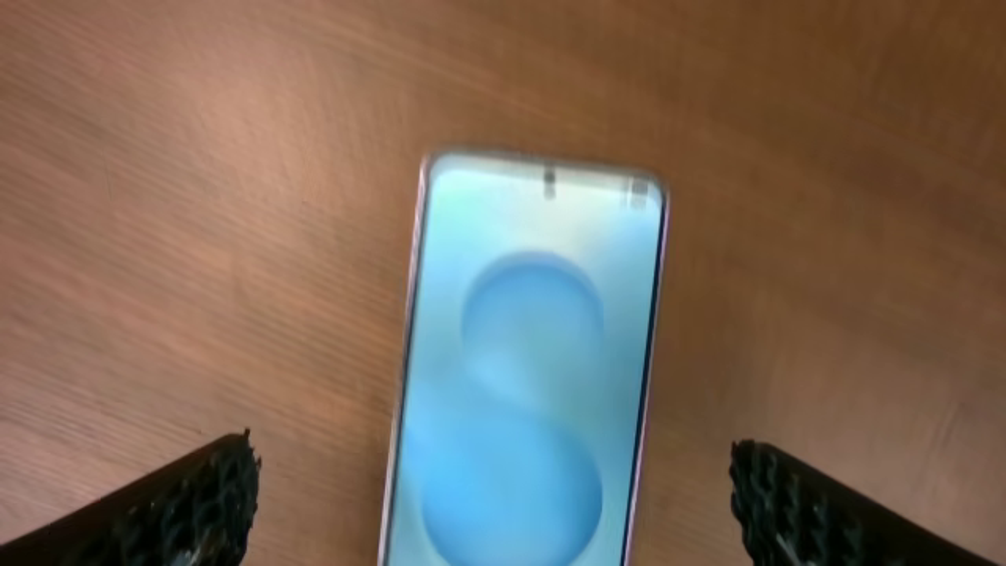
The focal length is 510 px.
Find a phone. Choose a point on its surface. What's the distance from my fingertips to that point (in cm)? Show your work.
Where the fingertips would meet: pixel (498, 465), depth ≈ 9.5 cm
Phone: pixel (543, 228), depth ≈ 14.6 cm
Forward = object depth - fingertip depth = 14.6 - 9.5 = 5.1 cm
Right of the fingertips ≈ 1.2 cm
Down from the fingertips ≈ -5.0 cm
Straight-line distance = sqrt(forward^2 + right^2 + down^2) = sqrt(5.1^2 + 1.2^2 + (-5.0)^2) = 7.2 cm
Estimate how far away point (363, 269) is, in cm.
14.9
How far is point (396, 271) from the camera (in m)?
0.150
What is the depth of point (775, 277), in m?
0.161
